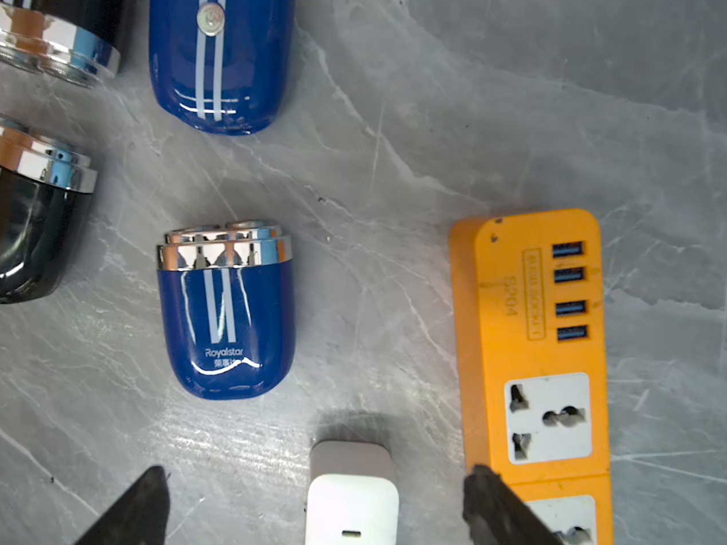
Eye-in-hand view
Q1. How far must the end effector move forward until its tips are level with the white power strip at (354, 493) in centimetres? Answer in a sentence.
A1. Along the gripper's pointing direction, the white power strip at (354, 493) lies ahead of the fingertips by 4.6 cm.

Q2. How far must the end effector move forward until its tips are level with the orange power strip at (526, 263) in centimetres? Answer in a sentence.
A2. Along the gripper's pointing direction, the orange power strip at (526, 263) lies ahead of the fingertips by 7.4 cm.

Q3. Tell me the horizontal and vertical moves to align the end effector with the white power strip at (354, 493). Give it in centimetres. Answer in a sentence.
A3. The sideways and vertical offset from the gripper's axis to the white power strip at (354, 493) is 1.5 cm right and 6.9 cm down.

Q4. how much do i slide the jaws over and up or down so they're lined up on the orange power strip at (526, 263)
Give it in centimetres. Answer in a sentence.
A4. To face the orange power strip at (526, 263) head-on, the hand should translate 8.1 cm right and 2.2 cm up.

